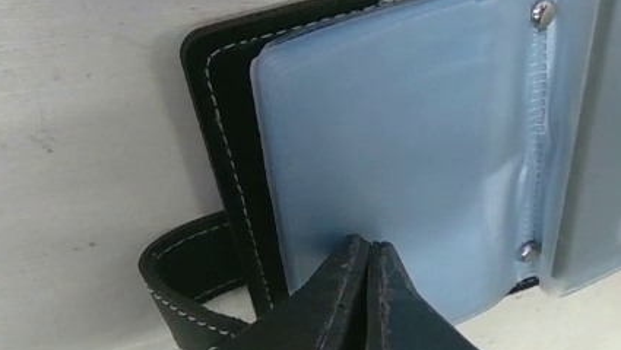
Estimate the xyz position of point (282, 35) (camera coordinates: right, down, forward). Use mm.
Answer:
(-5, -26, 119)

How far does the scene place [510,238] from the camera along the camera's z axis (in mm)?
167

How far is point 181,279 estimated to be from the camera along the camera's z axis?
0.141m

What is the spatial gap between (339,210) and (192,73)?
0.043m

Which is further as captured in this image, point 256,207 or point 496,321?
point 496,321

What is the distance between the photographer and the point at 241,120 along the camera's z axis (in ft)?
0.405

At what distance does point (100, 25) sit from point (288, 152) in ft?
0.131

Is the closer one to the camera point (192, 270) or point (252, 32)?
point (252, 32)

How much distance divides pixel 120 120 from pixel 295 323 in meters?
0.055

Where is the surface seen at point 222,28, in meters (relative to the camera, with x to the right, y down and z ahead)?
(-0.015, -0.027, 0.117)

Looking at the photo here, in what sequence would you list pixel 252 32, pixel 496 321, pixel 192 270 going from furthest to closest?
pixel 496 321 → pixel 192 270 → pixel 252 32

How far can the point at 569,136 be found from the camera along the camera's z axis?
15.3cm

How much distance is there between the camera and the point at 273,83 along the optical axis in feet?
0.384

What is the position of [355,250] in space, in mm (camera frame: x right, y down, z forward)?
(10, 16, 133)

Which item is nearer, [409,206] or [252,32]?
[252,32]

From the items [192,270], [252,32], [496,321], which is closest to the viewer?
[252,32]

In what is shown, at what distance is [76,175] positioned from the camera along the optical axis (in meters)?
0.126

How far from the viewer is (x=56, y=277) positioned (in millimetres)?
135

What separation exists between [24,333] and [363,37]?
9.3 centimetres

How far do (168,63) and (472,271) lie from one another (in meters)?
0.096

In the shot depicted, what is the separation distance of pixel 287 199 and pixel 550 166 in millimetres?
73

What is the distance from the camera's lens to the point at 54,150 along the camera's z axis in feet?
0.400

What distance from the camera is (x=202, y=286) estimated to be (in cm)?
14.4
